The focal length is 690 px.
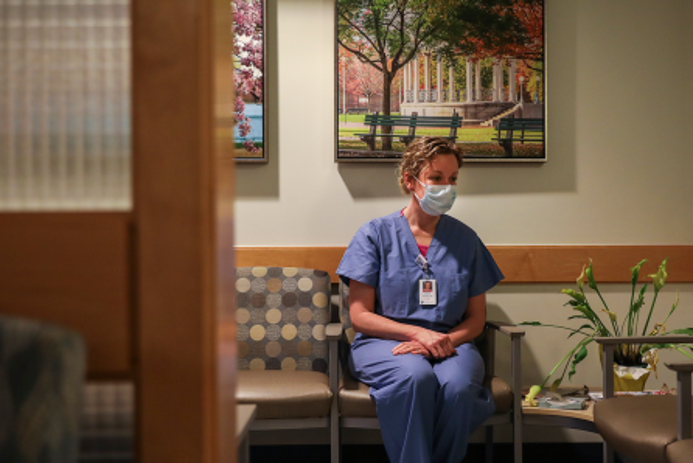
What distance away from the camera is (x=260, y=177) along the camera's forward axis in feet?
9.96

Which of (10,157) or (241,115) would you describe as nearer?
(10,157)

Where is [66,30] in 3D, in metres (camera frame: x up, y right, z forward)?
(0.24, -0.33, 0.84)

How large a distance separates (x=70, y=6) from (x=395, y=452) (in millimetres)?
1818

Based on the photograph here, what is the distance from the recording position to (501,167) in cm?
301

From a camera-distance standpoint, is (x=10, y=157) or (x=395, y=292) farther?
(x=395, y=292)

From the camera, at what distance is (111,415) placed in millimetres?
815

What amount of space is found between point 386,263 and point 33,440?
2.00 m

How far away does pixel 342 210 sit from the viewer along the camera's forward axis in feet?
9.91

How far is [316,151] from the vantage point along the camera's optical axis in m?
3.03

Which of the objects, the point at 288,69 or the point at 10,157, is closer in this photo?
the point at 10,157

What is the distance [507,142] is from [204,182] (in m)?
2.38

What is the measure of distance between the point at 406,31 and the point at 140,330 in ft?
8.15

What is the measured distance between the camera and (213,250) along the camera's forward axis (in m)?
0.81

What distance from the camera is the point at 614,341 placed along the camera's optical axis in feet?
7.24

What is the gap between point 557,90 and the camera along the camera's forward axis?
9.85 ft

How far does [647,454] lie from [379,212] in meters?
1.58

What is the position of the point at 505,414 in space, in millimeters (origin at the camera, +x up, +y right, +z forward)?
(-658, 574, 2425)

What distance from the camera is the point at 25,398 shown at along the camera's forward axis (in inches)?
27.0

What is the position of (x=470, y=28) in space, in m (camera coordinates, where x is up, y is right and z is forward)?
(0.88, 0.54, 3.00)

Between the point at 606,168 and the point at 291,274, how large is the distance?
4.78 ft
